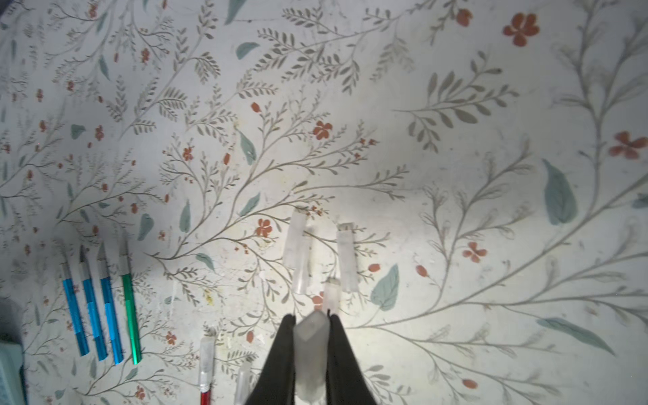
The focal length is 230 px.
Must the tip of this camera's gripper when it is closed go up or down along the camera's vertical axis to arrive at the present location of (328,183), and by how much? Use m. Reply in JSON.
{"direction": "up", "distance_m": 0.061}

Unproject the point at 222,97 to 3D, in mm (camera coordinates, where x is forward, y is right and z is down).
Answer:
(205, -82, -85)

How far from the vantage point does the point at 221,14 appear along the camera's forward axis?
202 millimetres

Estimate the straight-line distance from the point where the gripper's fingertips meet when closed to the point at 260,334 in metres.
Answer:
0.131

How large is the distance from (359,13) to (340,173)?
10.6 cm

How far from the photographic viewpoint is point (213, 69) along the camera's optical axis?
0.681ft

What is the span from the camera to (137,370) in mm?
260

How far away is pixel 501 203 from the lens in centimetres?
13.6

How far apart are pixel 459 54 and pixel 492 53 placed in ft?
0.056

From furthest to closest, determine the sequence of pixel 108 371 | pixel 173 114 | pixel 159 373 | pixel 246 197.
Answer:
pixel 108 371
pixel 159 373
pixel 173 114
pixel 246 197

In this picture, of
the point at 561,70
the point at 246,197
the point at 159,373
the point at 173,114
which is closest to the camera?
the point at 561,70

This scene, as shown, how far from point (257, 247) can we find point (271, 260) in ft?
0.056

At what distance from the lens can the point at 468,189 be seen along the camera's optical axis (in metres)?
0.142

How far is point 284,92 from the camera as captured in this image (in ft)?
0.604

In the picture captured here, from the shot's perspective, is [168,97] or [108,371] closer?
[168,97]

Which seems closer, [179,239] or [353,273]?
[353,273]

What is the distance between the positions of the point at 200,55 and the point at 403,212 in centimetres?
22.1

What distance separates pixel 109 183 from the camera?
0.265 m

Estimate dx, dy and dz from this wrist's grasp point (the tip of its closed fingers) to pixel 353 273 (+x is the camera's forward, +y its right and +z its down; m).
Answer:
(0.070, 0.029, 0.000)

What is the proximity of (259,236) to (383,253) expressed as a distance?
0.337ft

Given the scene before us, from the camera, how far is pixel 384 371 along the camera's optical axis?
0.538 ft

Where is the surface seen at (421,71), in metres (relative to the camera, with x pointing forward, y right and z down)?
(0.149, 0.071, -0.078)

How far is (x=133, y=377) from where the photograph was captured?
0.864ft

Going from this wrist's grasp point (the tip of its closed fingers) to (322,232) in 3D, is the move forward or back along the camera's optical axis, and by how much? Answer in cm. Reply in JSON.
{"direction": "forward", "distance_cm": 8.1}

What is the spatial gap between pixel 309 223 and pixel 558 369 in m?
0.169

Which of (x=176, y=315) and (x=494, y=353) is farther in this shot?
(x=176, y=315)

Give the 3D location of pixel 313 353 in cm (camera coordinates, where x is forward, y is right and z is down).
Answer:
(7.9, 0.0, 5.0)
